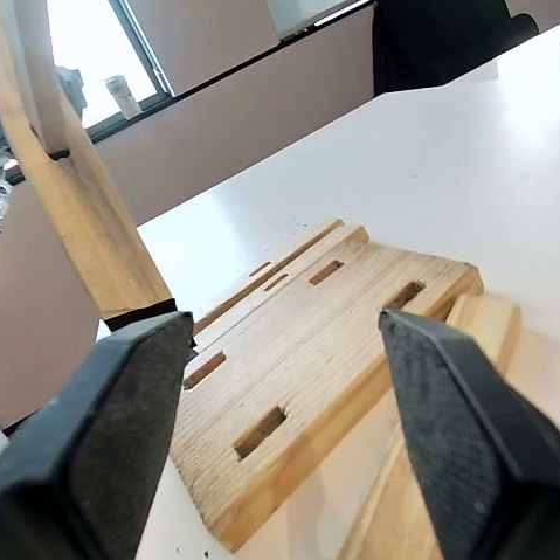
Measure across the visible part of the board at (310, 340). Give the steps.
Real size ≈ 20.9 cm
Edge pixels: (182, 478), (396, 249)
Size in the image = √((396 − 182)² + (478 − 249)²) = 313 px
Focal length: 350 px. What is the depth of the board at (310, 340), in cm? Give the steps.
Depth = focal length × real size / size in the image = 350 × 20.9 / 313 = 23.4 cm
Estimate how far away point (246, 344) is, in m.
0.262
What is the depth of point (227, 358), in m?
0.258
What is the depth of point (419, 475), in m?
0.079
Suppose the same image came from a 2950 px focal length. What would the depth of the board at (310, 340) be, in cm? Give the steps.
Depth = focal length × real size / size in the image = 2950 × 20.9 / 313 = 197.0 cm
